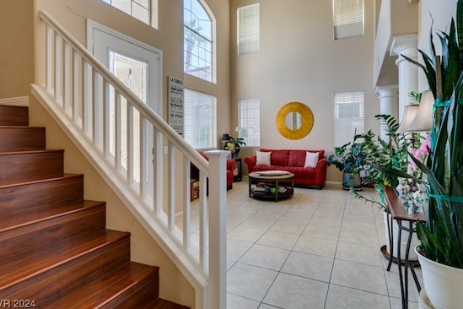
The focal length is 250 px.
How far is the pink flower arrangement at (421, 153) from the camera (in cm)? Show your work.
Edge pixels: (430, 137), (409, 164)
Physical size: about 25.0 cm
Size in pixels = sqrt((430 - 409)^2 + (164 - 137)^2) = 34 px
Depth = focal length * physical size / size in pixels = 250 * 25.0 / 34 = 183.8 cm
